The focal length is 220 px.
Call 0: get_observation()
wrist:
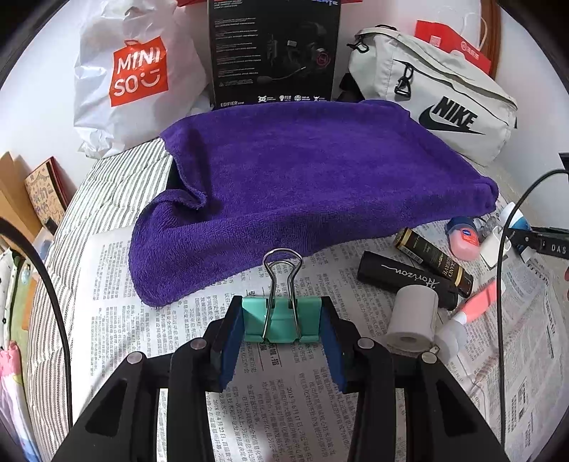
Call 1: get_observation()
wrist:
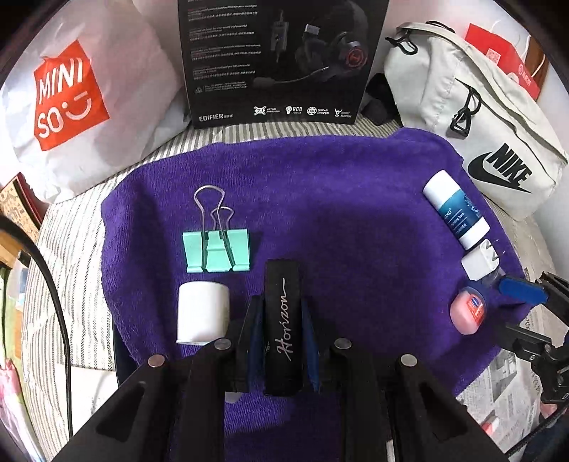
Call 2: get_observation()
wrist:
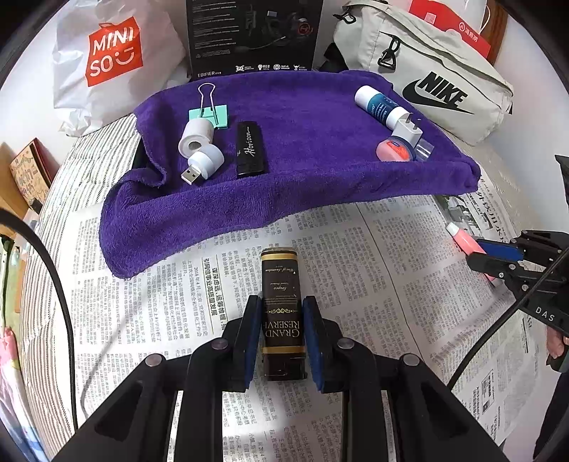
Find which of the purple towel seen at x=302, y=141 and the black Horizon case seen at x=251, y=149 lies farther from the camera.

The purple towel is further.

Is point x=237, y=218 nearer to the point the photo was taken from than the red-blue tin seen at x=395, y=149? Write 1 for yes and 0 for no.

1

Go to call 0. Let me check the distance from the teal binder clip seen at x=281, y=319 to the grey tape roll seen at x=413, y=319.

They're about 7.0 cm apart.

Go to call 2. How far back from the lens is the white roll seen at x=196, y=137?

About 15.5 cm.

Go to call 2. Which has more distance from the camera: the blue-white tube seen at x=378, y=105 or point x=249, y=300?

The blue-white tube seen at x=378, y=105 is further away.

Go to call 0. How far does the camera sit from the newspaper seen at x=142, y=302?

It's 12.3 cm away.

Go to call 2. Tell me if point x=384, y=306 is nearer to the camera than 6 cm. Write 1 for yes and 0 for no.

0

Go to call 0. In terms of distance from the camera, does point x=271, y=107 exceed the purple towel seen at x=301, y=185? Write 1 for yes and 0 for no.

1

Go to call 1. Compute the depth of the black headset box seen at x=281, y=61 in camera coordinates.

I'd estimate 16.5 cm.

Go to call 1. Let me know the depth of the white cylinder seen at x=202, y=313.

I'd estimate 9.8 cm.

